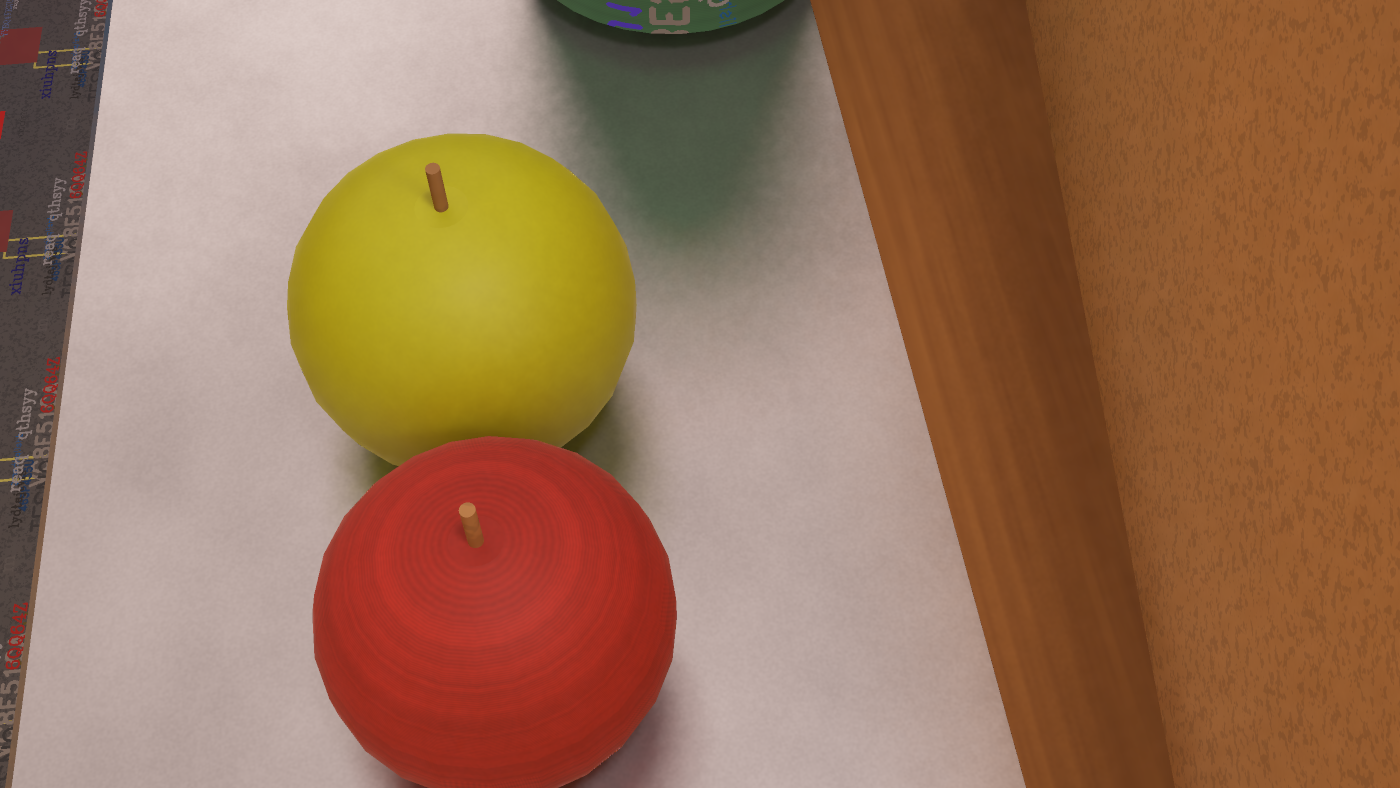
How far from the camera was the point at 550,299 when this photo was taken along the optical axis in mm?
275

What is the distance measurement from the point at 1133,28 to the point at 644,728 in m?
0.155

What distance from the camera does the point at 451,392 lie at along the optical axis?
27.3 centimetres

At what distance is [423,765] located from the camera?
0.250 metres

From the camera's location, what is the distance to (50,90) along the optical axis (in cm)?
156.0

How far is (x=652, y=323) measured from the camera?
334 millimetres

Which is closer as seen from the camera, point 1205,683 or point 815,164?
point 1205,683

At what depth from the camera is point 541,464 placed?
25.8 centimetres

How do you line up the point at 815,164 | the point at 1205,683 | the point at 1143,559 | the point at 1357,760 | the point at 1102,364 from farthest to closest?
the point at 815,164
the point at 1102,364
the point at 1143,559
the point at 1205,683
the point at 1357,760

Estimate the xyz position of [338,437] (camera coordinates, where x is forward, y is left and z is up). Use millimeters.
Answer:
(321, 72, -9)

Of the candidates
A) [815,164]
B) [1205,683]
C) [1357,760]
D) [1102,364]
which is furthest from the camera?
[815,164]

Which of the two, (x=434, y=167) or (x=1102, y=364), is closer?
(x=434, y=167)

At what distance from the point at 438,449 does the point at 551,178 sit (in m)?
0.055

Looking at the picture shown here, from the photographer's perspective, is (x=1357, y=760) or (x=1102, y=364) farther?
(x=1102, y=364)

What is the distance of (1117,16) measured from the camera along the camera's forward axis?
0.303m

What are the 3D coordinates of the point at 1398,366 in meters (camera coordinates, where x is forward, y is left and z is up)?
(0.188, -0.082, 0.003)

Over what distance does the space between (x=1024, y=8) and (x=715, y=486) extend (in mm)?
149

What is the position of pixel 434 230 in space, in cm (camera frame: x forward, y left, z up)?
(27.3, 4.5, 2.8)

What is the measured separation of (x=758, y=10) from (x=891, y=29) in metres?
0.032

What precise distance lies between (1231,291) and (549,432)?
0.389 feet

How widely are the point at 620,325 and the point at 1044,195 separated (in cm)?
11.3

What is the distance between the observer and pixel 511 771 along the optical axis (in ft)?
0.817

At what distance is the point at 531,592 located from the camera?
243 millimetres
